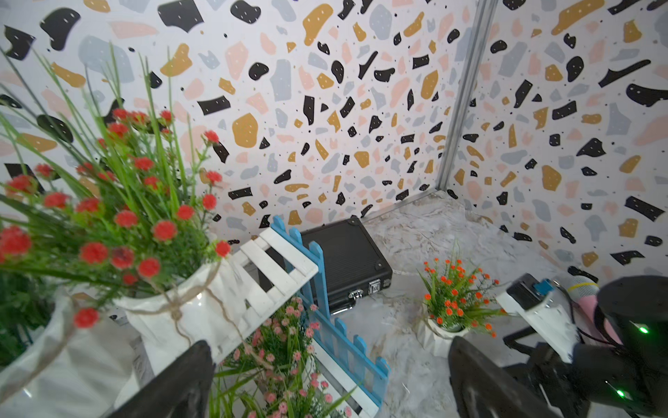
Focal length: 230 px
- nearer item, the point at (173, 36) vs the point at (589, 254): The point at (173, 36)
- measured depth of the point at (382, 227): 72.4 centimeters
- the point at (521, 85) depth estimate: 57.2 centimeters
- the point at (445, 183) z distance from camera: 85.7 centimeters
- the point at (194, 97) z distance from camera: 42.3 centimeters
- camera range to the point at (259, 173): 54.7 centimeters
